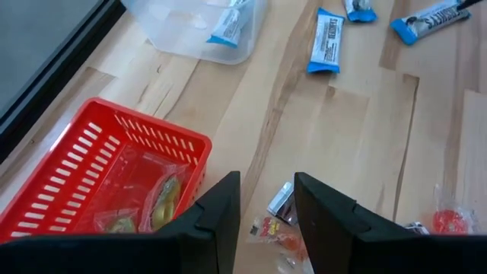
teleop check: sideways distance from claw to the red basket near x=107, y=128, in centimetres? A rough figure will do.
Around 13 centimetres left.
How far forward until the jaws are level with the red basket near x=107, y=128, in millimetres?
106 millimetres in the pointing direction.
